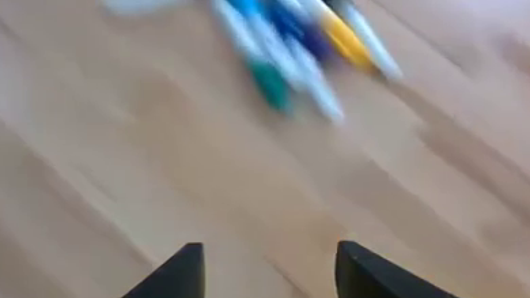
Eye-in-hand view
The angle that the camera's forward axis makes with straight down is 17 degrees.
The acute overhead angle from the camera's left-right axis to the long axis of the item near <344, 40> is 43 degrees.
